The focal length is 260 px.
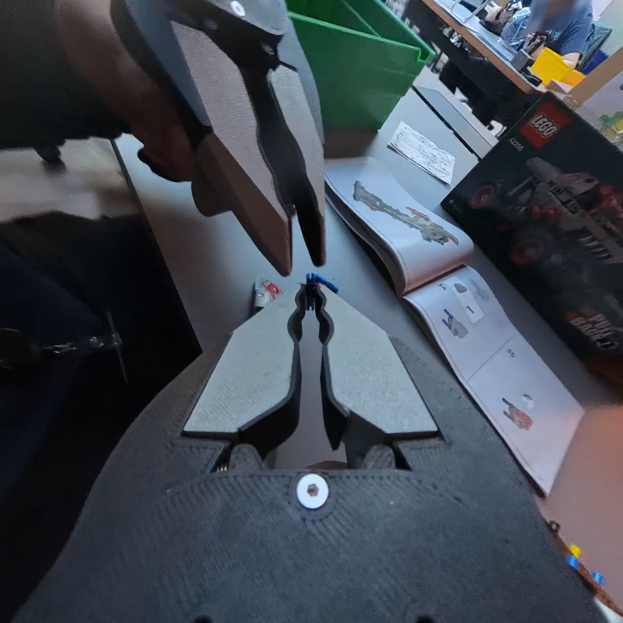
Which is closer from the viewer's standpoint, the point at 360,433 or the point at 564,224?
the point at 360,433

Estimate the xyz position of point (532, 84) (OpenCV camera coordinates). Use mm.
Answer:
(1126, -1154, 1329)

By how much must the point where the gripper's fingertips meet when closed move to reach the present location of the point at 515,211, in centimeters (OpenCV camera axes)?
(24.1, -10.4, 15.6)

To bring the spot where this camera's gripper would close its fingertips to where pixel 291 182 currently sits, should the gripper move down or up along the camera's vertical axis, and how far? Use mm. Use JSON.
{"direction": "up", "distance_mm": 54}

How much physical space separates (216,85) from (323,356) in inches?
4.54

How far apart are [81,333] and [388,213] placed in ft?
1.030

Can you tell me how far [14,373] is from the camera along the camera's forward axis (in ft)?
0.551

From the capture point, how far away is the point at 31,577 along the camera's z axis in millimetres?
172

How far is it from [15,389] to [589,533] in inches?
16.93

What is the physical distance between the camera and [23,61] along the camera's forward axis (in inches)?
5.52

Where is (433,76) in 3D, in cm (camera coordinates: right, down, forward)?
(31.0, -59.6, 66.2)

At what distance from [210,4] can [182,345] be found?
9.94 inches

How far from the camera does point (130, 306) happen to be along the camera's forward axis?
311 millimetres

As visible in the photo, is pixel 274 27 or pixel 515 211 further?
pixel 515 211

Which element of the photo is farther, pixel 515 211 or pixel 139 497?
pixel 515 211

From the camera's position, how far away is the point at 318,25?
0.231 metres

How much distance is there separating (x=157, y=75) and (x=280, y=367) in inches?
4.51

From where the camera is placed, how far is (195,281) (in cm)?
19.0

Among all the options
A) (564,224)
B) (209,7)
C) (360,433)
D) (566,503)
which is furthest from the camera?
(564,224)

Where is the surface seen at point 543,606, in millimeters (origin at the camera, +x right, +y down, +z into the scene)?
(33, 42, 38)

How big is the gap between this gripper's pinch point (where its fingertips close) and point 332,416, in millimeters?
90

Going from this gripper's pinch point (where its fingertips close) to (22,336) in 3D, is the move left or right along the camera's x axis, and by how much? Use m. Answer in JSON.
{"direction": "left", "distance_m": 0.195}

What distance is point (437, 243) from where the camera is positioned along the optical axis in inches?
10.78

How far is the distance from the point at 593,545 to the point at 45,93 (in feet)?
1.604

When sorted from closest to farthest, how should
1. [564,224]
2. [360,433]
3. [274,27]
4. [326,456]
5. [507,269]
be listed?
[360,433] < [274,27] < [326,456] < [564,224] < [507,269]

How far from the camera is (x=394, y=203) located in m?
0.312

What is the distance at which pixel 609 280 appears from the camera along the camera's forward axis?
270mm
